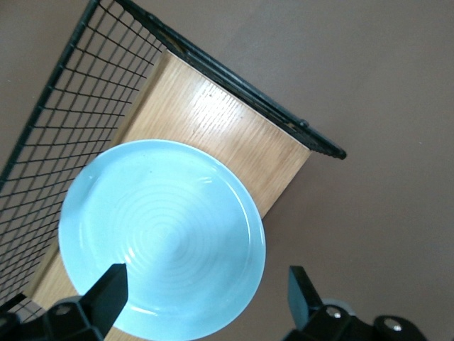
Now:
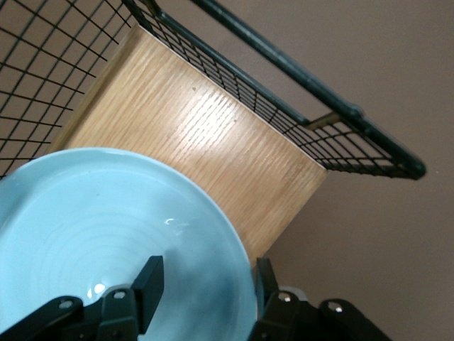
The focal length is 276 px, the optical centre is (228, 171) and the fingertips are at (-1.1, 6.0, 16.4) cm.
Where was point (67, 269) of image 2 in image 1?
[132, 227]
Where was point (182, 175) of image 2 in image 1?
[207, 157]
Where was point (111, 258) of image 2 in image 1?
[162, 216]
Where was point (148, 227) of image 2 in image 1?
[187, 193]
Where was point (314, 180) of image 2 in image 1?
[301, 157]
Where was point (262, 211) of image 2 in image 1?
[264, 181]
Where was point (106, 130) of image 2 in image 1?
[150, 128]
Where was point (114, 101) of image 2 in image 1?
[153, 108]
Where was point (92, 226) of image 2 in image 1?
[146, 196]
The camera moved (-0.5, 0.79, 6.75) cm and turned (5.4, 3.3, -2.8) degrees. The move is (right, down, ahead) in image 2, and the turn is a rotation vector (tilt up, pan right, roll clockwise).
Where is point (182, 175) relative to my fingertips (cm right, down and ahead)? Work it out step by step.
In image 1: (207, 157)
Lens distortion: small
Without the rotation = (207, 157) rotated by (-5.4, -3.3, 2.8) degrees = (191, 182)
Parallax in x = 191 - 182 = 9 px, too small to triangulate
Depth ≈ 16.4 cm
Right of the camera = (x - centre x) × depth / focal length = (182 - 228) × 16.4 / 276 = -2.7 cm
Down from the camera = (y - centre y) × depth / focal length = (175 - 171) × 16.4 / 276 = 0.2 cm
From the fingertips = (right, down, depth) - fingertips = (-2.7, 0.2, 16.4) - (-1.1, 6.0, 16.4) = (-1.6, -5.8, 0.0) cm
Between the fingers? no
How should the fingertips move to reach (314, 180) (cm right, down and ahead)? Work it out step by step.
In image 1: (301, 157)
Lens distortion: small
Without the rotation = (301, 157) rotated by (-5.4, -3.3, 2.8) degrees = (284, 186)
Parallax in x = 284 - 314 = -30 px
Pixels from centre = 284 - 228 = 56 px
Depth = (focal length × move right - pixels from centre × move ahead) / parallax = (276 × (-0.5) - 56 × 6.75) / (-30) = (-138 - 378) / (-30) = -516 / (-30) = 17.2 cm
Right of the camera = (x - centre x) × depth / focal length = (314 - 228) × 17.2 / 276 = 5.4 cm
Down from the camera = (y - centre y) × depth / focal length = (180 - 171) × 17.2 / 276 = 0.6 cm
From the fingertips = (right, down, depth) - fingertips = (5.4, 0.6, 17.2) - (-1.1, 6.0, 16.4) = (6.5, -5.4, 0.8) cm
Between the fingers? no
